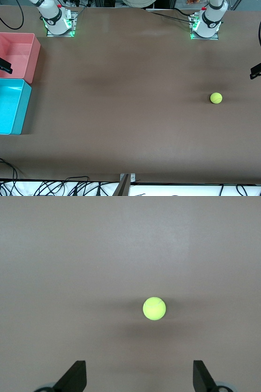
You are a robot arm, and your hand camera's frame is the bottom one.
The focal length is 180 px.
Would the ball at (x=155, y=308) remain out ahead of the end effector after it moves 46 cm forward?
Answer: No
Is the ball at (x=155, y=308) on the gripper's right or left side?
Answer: Right
